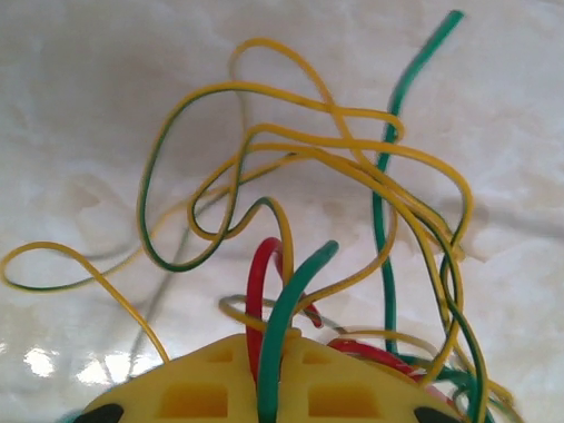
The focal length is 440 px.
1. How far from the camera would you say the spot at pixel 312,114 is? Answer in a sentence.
The camera sees the spot at pixel 312,114 at a depth of 0.171 m.
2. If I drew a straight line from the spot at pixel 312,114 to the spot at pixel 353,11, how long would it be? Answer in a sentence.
As the crow flies, the spot at pixel 312,114 to the spot at pixel 353,11 is 0.043 m.
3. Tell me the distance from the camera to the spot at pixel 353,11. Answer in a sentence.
From where the picture was taken, the spot at pixel 353,11 is about 0.169 m away.
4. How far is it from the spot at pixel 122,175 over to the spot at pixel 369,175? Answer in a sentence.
Taking depth into account, the spot at pixel 122,175 and the spot at pixel 369,175 are 0.096 m apart.
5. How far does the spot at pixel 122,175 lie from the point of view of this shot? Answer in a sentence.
The camera is separated from the spot at pixel 122,175 by 0.159 m.
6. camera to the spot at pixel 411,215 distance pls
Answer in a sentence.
The estimated depth of the spot at pixel 411,215 from the camera is 0.182 m.
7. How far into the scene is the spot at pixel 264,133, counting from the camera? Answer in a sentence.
The depth at the spot at pixel 264,133 is 0.168 m.
